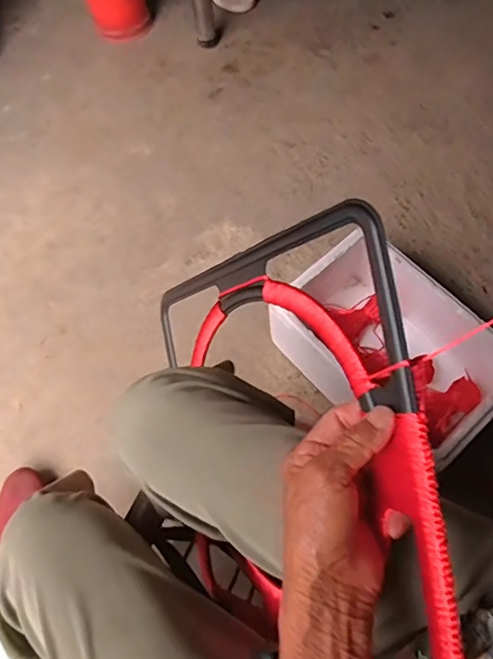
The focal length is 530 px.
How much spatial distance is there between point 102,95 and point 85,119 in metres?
0.083

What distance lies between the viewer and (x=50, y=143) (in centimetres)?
115.9

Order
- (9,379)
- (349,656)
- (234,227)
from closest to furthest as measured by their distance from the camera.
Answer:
(349,656) < (9,379) < (234,227)

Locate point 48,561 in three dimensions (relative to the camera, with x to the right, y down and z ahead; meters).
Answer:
(-0.136, 0.158, 0.378)

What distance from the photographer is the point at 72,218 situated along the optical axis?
3.523 ft

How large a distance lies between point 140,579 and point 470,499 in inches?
23.01

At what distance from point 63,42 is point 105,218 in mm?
647

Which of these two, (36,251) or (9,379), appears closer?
(9,379)

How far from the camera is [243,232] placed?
3.447ft

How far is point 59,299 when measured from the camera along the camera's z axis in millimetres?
1035

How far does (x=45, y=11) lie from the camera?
1.355 metres

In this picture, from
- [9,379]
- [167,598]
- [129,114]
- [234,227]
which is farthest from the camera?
[129,114]

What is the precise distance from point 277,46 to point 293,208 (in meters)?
0.485

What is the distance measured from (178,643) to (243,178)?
876 millimetres

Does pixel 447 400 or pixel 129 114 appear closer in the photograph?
pixel 447 400

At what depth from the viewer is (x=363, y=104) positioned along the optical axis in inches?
46.78

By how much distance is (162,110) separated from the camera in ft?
3.762

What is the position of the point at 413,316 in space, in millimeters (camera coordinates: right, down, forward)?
(279, -23, 876)

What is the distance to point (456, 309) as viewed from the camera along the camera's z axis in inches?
30.90

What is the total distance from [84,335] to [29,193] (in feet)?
1.178

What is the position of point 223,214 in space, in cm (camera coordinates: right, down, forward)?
(-4.7, -23.3, 106.1)

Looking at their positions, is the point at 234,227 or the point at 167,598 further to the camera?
the point at 234,227

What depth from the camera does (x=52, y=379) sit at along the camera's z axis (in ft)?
3.086
